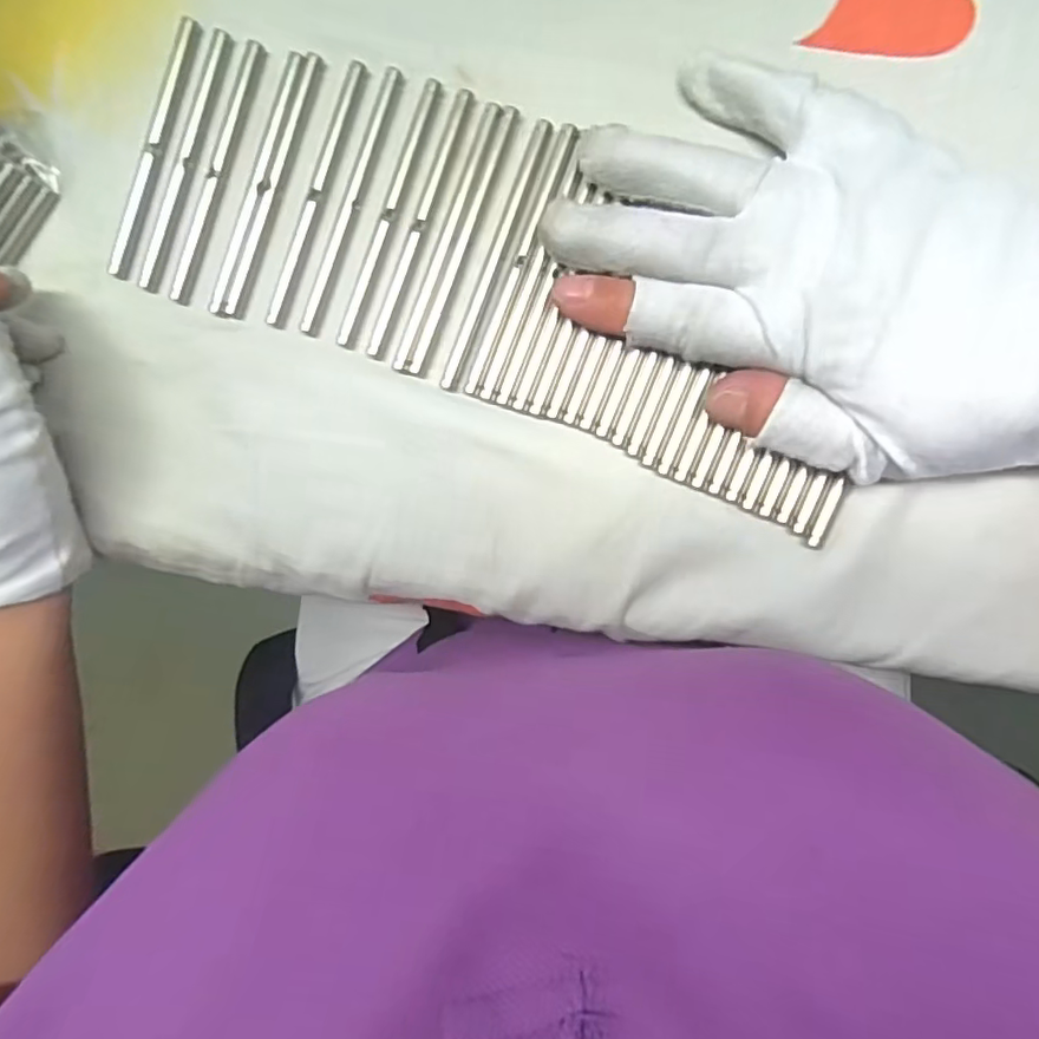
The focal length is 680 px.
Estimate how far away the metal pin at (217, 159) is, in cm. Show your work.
Opposite edges: (258, 43), (176, 302)
True size: about 9.6 cm
Size in the image = sqrt((258 - 176)^2 + (302 - 43)^2) = 272 px
Distance from the camera = focal length * true size / size in the image = 680 * 9.6 / 272 = 24.0 cm
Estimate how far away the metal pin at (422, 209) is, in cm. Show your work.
Opposite edges: (467, 91), (372, 357)
True size: about 9.6 cm
Size in the image = sqrt((467 - 372)^2 + (357 - 91)^2) = 282 px
Distance from the camera = focal length * true size / size in the image = 680 * 9.6 / 282 = 23.1 cm
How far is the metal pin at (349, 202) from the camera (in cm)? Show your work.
Opposite edges: (395, 70), (306, 334)
True size: about 9.6 cm
Size in the image = sqrt((395 - 306)^2 + (334 - 70)^2) = 279 px
Distance from the camera = focal length * true size / size in the image = 680 * 9.6 / 279 = 23.4 cm
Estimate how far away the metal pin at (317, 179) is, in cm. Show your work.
Opposite edges: (359, 64), (275, 326)
True size: about 9.5 cm
Size in the image = sqrt((359 - 275)^2 + (326 - 64)^2) = 275 px
Distance from the camera = focal length * true size / size in the image = 680 * 9.5 / 275 = 23.5 cm
